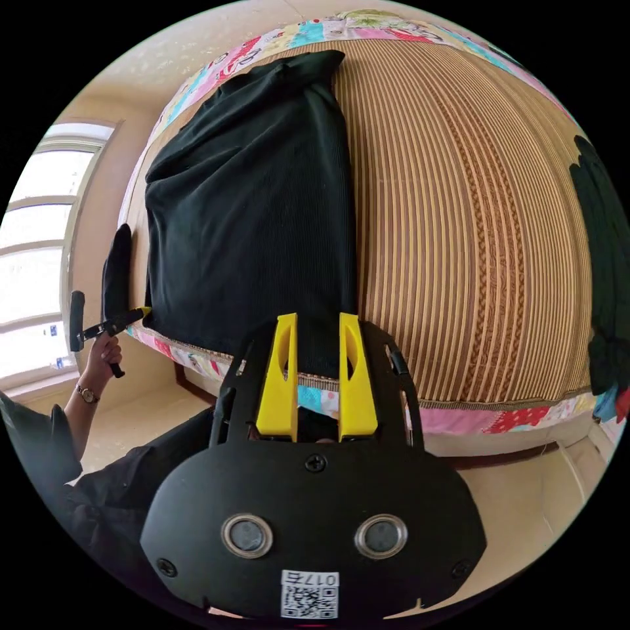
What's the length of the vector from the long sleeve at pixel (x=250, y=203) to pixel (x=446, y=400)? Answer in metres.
They're about 0.327 m apart.
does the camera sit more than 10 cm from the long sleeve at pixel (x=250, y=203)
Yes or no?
Yes
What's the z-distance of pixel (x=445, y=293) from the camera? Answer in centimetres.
I'd estimate 14.3 cm.
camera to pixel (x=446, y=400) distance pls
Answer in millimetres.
Somewhere near 150 mm.
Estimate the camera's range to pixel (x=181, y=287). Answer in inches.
Its depth is about 11.6 in.
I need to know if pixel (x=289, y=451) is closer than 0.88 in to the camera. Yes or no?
No
